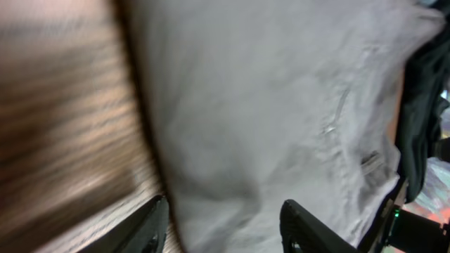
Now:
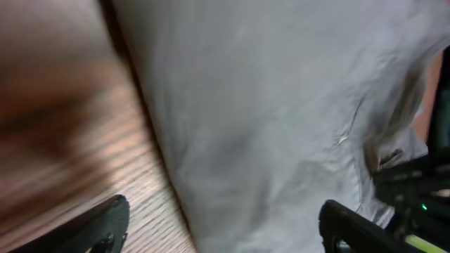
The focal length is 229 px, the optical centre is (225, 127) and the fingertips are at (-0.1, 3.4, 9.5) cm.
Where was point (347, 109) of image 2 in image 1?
[334, 97]
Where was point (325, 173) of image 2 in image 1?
[315, 160]
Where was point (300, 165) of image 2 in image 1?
[292, 148]
